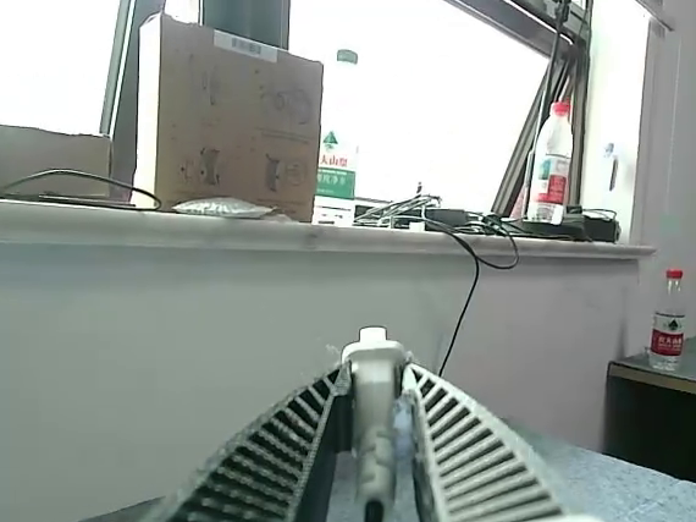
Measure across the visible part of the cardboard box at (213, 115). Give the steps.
True size ~ 18.9 cm
Edge pixels: (138, 109), (318, 125)
Size in the image = sqrt((318 - 138)**2 + (125 - 109)**2) = 181 px
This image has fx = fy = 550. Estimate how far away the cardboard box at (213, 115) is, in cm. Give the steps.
Distance = focal length * true size / size in the image = 550 * 18.9 / 181 = 57.4 cm
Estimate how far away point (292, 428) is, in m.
0.10
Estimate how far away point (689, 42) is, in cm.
136.0
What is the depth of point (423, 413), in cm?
10.7
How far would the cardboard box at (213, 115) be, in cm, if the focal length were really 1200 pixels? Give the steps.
Distance = focal length * true size / size in the image = 1200 * 18.9 / 181 = 125.3 cm
